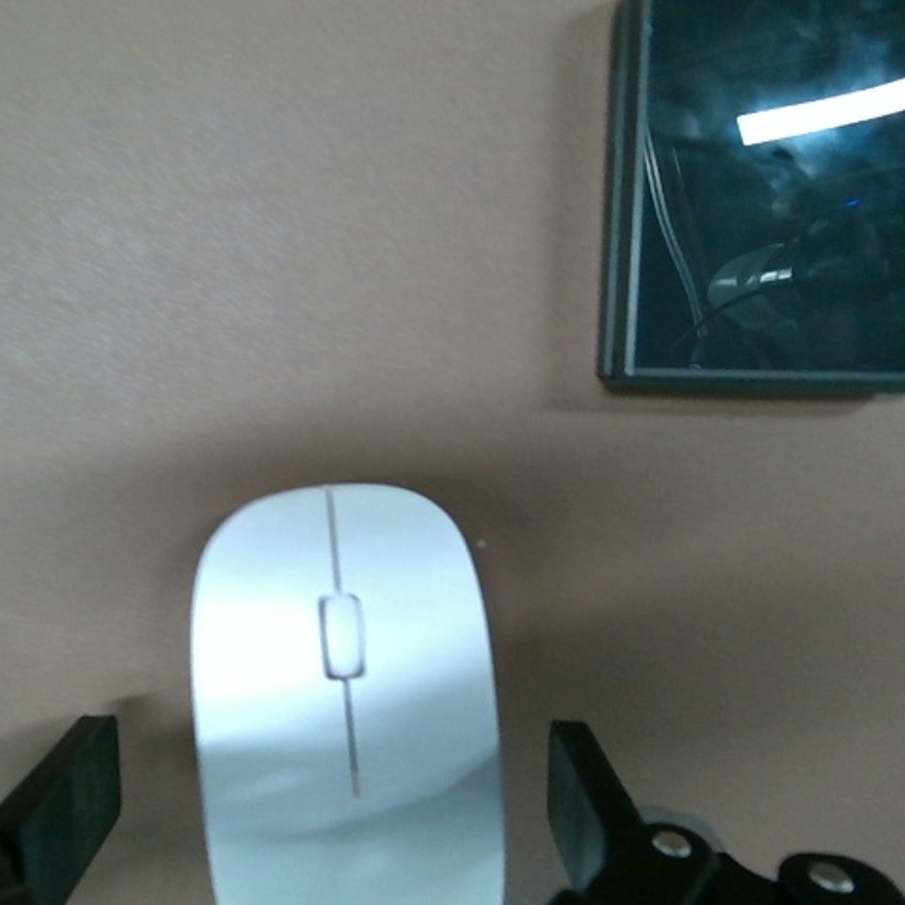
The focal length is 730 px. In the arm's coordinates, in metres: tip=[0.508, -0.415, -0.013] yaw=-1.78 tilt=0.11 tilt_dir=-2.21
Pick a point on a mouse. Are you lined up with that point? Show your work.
Mouse: pixel (347, 736)
Going straight down, the gripper lands at: (335, 736)
Error right in the picture ≈ 0.002 m
Error up in the picture ≈ 0.017 m
Picture right, in the arm's axes = (cos(yaw), sin(yaw)) = (cos(-1.78), sin(-1.78)) = (-0.208, -0.978)
Picture up, in the arm's axes = (-sin(yaw), cos(yaw)) = (0.978, -0.208)
Move = error right × picture right + error up × picture up = 0.002 × (-0.208, -0.978) + 0.017 × (0.978, -0.208) = (0.016, -0.005) m
New position = tip + move = (0.508, -0.415) + (0.016, -0.005) = (0.524, -0.420) m
Length of the move = √(0.016² + (-0.005)²) = 0.017 m
Lined up (within 0.02 m)? 0.017 < 0.02, so yes
